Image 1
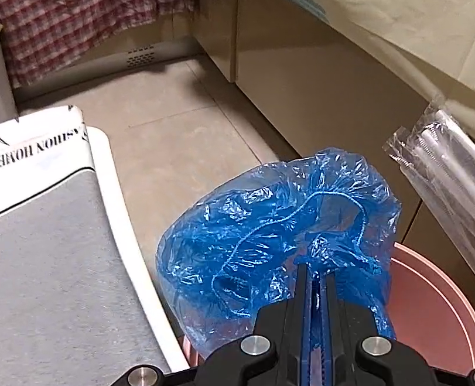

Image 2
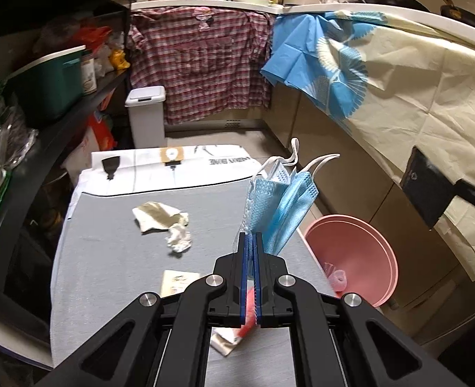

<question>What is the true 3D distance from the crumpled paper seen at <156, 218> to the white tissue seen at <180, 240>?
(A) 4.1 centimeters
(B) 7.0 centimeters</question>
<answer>B</answer>
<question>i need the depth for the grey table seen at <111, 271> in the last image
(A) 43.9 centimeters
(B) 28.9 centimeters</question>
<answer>B</answer>
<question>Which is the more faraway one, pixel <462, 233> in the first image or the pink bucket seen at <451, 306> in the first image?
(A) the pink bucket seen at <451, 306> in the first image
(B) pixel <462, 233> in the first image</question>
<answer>A</answer>
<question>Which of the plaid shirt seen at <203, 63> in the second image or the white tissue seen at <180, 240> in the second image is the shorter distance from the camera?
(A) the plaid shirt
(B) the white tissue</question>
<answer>B</answer>
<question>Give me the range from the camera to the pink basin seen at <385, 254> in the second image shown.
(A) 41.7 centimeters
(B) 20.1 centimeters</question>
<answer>A</answer>
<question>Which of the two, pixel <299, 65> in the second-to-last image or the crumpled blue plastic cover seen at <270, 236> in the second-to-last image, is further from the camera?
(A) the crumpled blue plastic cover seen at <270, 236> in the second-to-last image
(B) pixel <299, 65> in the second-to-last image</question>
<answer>B</answer>
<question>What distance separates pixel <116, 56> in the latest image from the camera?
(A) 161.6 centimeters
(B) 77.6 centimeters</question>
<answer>B</answer>
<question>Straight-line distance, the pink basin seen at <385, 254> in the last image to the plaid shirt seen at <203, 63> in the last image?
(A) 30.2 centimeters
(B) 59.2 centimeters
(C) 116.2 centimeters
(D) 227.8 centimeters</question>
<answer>C</answer>
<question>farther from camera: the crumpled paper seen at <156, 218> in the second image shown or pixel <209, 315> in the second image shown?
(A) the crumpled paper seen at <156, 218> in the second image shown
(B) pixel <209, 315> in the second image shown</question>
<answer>A</answer>
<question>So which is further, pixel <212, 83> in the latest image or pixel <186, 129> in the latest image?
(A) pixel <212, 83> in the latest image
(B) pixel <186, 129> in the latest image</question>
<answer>B</answer>
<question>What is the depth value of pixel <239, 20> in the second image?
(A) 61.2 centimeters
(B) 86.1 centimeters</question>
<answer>B</answer>
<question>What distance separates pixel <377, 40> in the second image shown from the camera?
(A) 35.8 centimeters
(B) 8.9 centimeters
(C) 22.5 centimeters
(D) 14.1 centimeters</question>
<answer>A</answer>
